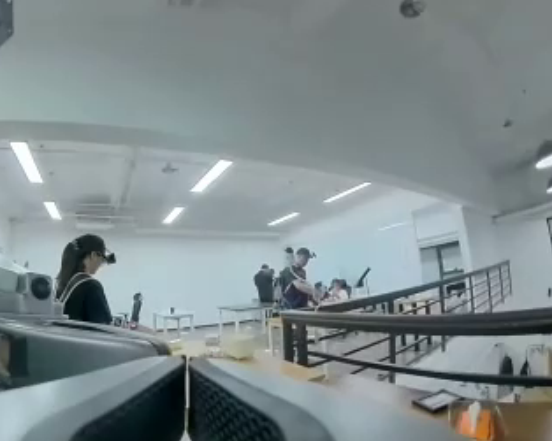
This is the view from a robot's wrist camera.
(1) Quick check: how far is the surface at (18, 222) from the surface at (315, 376)?
Solution: About 742 cm
(2) Looking at this photo, is the surface at (25, 227) or the surface at (18, 44) farther from where the picture was taken?
Solution: The surface at (25, 227)
(3) Estimate how far from the lens the surface at (315, 376) is.
Solution: About 124 cm
(4) distance camera the surface at (18, 222)
Solution: About 455 cm
(5) Compute the norm of the vector from the surface at (18, 44) to the surface at (25, 227).
Solution: About 595 cm
(6) Straight-line distance, the surface at (246, 32) to the surface at (169, 78)?
Solution: About 102 cm
